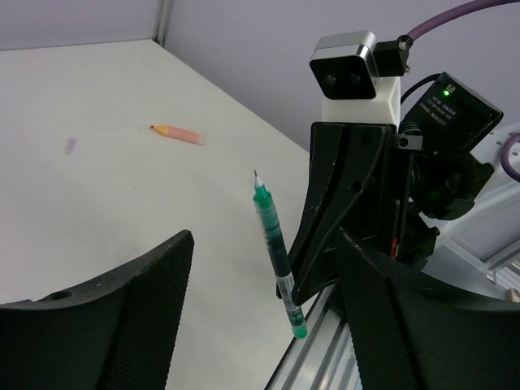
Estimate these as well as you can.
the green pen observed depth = 15.3 cm.
